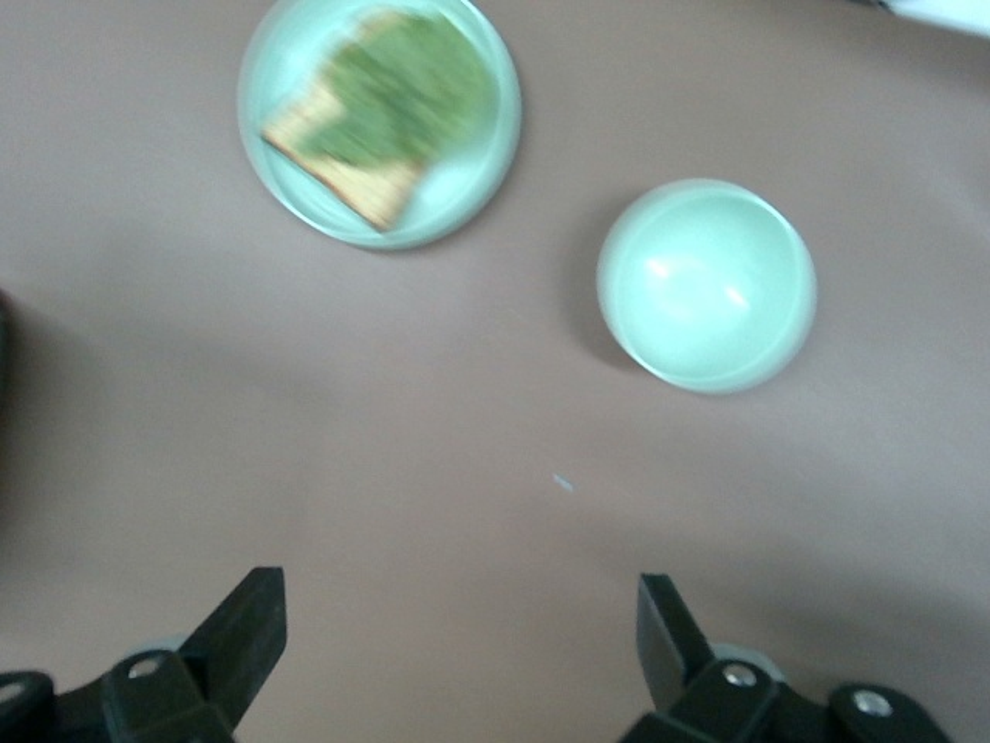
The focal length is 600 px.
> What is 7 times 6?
7 times 6 is 42.
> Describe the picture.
A black two-fingered gripper is over a greyish-brown surface with an empty pale green bowl and a plate holding bread topped with something green and leafy.
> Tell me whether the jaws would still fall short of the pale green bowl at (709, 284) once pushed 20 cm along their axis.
Yep
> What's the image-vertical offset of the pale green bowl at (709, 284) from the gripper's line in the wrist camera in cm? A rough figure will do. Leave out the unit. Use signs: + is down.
-11
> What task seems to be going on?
Making a sandwich
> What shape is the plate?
The plate is round.
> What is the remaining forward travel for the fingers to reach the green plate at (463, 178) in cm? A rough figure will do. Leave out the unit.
30
